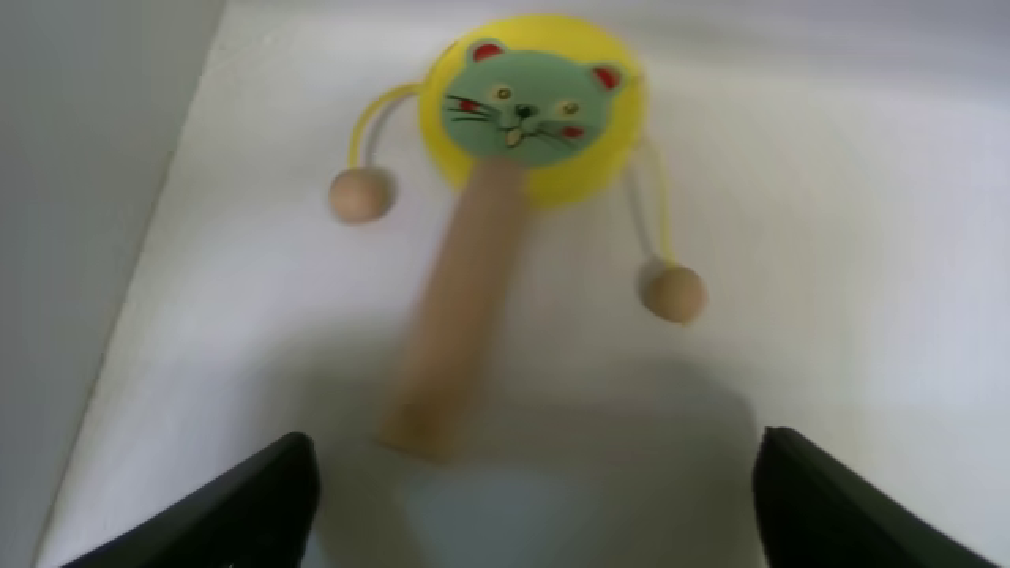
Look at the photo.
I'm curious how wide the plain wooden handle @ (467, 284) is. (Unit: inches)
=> around 0.7 inches
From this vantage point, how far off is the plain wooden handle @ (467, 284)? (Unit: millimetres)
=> around 114 millimetres
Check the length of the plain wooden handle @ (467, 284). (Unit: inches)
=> around 2.7 inches
